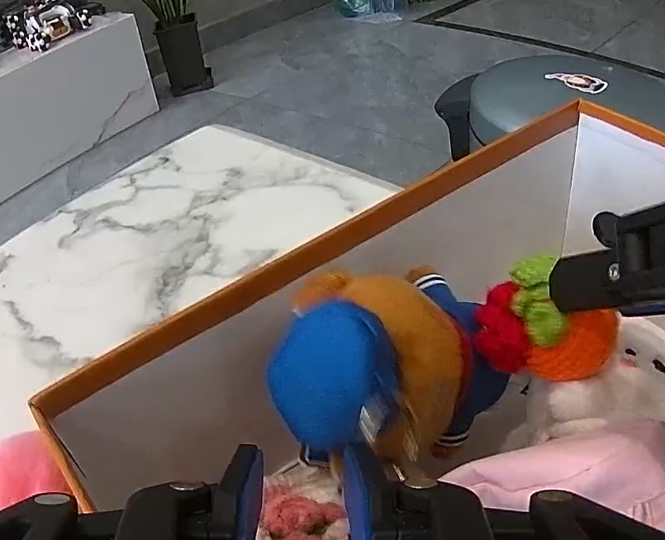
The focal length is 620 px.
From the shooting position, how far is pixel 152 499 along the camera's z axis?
0.310 ft

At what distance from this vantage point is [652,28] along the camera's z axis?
1983 millimetres

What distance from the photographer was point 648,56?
1764 mm

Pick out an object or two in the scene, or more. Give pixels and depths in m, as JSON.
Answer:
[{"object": "brown bear plush", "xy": [412, 331], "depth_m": 0.213}, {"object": "orange-rimmed white box", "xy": [222, 298], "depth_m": 0.209}, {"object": "orange crochet toy", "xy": [569, 352], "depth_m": 0.211}, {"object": "pink ball", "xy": [7, 480], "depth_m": 0.217}]

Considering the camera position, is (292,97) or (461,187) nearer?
(461,187)

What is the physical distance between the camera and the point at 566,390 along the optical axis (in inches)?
8.43

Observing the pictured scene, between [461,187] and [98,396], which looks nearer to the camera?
[98,396]

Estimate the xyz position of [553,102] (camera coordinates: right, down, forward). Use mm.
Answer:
(219, -167, 570)

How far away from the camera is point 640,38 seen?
6.246 feet

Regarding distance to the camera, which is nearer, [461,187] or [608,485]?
[608,485]

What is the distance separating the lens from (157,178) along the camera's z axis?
0.529 metres

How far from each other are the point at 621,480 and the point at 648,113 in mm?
497

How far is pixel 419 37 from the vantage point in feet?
6.464

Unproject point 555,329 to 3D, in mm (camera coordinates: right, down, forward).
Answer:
(79, 20, 208)

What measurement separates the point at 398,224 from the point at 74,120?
148.1 cm

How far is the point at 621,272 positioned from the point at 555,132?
0.182 meters

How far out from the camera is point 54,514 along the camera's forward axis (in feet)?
0.281

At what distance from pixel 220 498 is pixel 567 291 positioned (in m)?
0.117
